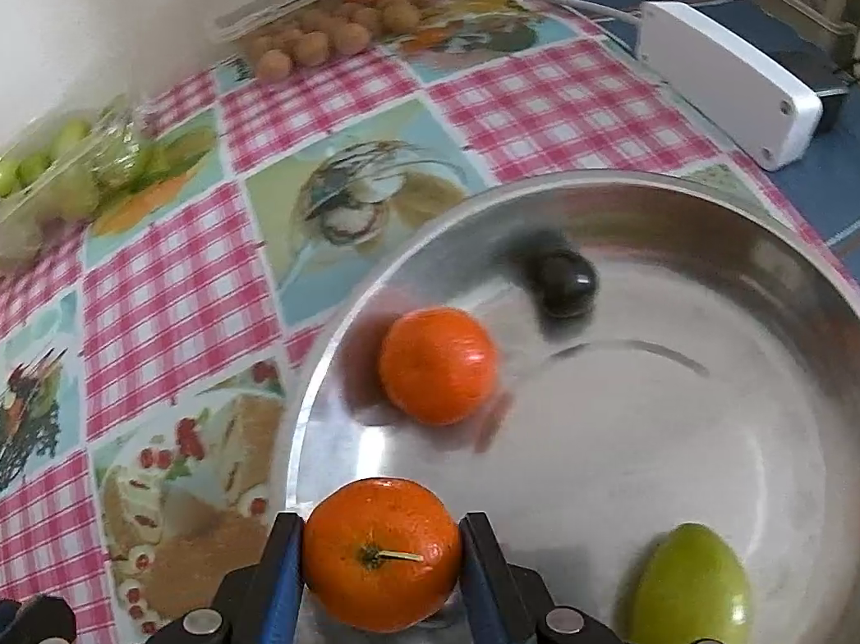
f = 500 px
Prompt: Counting pixel columns from the left edge, does the green fruit near (691, 591) sit in a higher-numbered column than the orange near (380, 546)?
Response: yes

Prompt: If the orange near (380, 546) and the green fruit near (691, 591) traded places in a tray, with the orange near (380, 546) moving to where the green fruit near (691, 591) is, which way in the image would the orange near (380, 546) move, right or left?
Response: right

